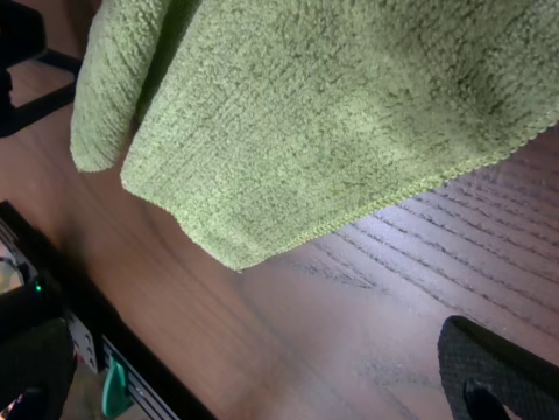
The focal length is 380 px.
<question>Is the point at (x=175, y=179) nearer the camera than the point at (x=82, y=271), or is it the reverse?</question>
<answer>the point at (x=175, y=179)</answer>
<question>Is the point at (x=356, y=246) nearer the camera than the point at (x=508, y=237), or is it the reverse?</question>
<answer>the point at (x=508, y=237)</answer>
<question>Is the point at (x=50, y=138) nearer the camera than the point at (x=552, y=145), or is it the reverse?</question>
<answer>the point at (x=552, y=145)</answer>
<question>Give me the depth of the point at (x=324, y=51).</question>
<answer>111 mm</answer>
